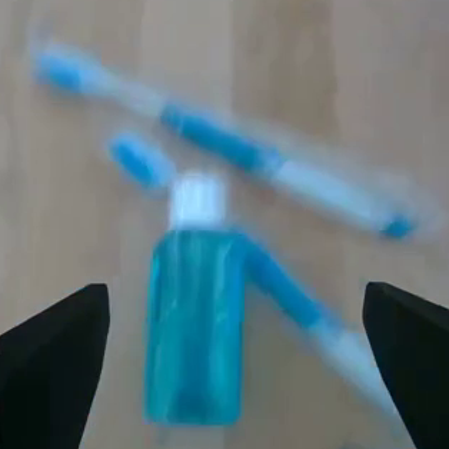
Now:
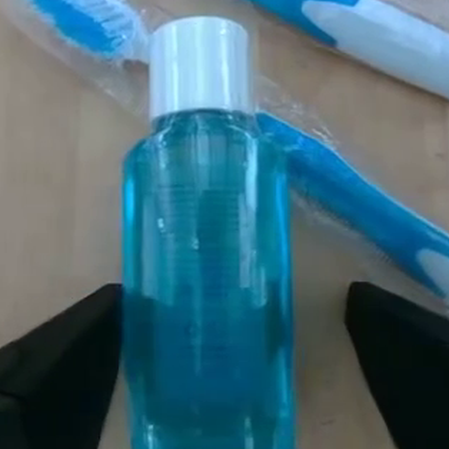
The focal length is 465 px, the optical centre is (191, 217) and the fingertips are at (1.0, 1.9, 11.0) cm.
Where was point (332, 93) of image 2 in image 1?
[271, 215]
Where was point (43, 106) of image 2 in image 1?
[110, 211]
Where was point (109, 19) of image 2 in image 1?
[153, 167]
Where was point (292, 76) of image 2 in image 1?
[248, 205]
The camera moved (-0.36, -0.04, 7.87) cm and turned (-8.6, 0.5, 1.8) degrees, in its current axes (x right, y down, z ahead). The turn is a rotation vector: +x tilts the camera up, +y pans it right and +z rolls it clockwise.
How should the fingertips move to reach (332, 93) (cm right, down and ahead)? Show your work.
Match in image 1: (271, 215)
Lens distortion: small
Corrected for the turn = (271, 215) rotated by (8.6, -0.5, -1.8) degrees = (267, 142)
Shift in x = 267 - 332 = -65 px
Pixels from centre = 267 - 191 = 76 px
Depth = (focal length · move right - pixels from centre · move ahead) / shift = (465 · (-0.36) - 76 · 7.87) / (-65) = (-167.4 - 598.12) / (-65) = -765.52 / (-65) = 11.8 cm
Right of the camera = (x - centre x) · depth / focal length = (332 - 191) · 11.8 / 465 = 3.6 cm
Down from the camera = (y - centre y) · depth / focal length = (93 - 217) · 11.8 / 465 = -3.1 cm
From the fingertips = (right, down, depth) - fingertips = (3.6, -3.1, 11.8) - (1.0, 1.9, 11.0) = (2.6, -5.0, 0.8) cm
Between the fingers? no
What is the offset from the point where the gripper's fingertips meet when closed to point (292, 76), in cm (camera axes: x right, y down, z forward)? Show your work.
Match in image 1: (248, 205)
Lens distortion: small
Corrected for the turn = (248, 205) rotated by (8.6, -0.5, -1.8) degrees = (243, 133)
Shift in y = 133 - 76 = 57 px
Pixels from centre = 133 - 217 = -84 px
Depth = (focal length · move down - pixels from centre · move ahead) / shift = (465 · (-0.04) - (-84) · 7.87) / 57 = (-18.6 - (-661.08)) / 57 = 642.48 / 57 = 11.3 cm
Right of the camera = (x - centre x) · depth / focal length = (292 - 191) · 11.3 / 465 = 2.5 cm
Down from the camera = (y - centre y) · depth / focal length = (76 - 217) · 11.3 / 465 = -3.4 cm
From the fingertips = (right, down, depth) - fingertips = (2.5, -3.4, 11.3) - (1.0, 1.9, 11.0) = (1.5, -5.3, 0.3) cm
Between the fingers? no
